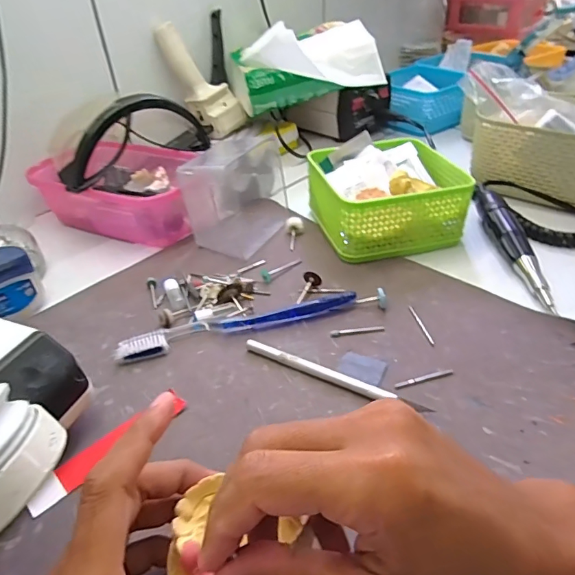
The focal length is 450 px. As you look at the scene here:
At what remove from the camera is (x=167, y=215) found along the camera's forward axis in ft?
1.48

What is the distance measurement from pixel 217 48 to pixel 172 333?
44.1 cm

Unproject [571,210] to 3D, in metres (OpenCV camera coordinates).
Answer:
(0.295, -0.080, 0.469)

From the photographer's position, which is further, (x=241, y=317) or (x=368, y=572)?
(x=241, y=317)

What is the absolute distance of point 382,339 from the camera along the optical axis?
34.3cm

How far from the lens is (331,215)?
17.27 inches

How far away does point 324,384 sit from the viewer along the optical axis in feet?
1.02

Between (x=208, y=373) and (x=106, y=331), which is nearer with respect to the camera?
(x=208, y=373)

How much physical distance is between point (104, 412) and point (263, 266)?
189mm

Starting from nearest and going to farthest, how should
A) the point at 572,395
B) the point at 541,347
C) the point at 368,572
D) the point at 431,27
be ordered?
1. the point at 368,572
2. the point at 572,395
3. the point at 541,347
4. the point at 431,27

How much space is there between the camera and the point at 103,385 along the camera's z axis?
12.66 inches

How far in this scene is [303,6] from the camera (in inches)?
29.13

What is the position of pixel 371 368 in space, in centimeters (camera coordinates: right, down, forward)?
(5.9, 5.7, 31.9)

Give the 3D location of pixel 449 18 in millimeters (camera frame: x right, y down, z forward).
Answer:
(365, -608, 1021)

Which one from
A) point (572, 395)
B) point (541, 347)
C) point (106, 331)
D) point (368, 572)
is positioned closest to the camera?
point (368, 572)

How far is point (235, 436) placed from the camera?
0.929 feet

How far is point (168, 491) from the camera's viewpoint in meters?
0.21

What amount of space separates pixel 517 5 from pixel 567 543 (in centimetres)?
109.5

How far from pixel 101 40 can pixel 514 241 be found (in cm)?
49.6

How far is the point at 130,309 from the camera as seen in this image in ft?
1.27

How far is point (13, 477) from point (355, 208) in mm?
313

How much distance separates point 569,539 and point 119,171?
51.8 cm

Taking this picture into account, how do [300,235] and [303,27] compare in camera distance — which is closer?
[300,235]
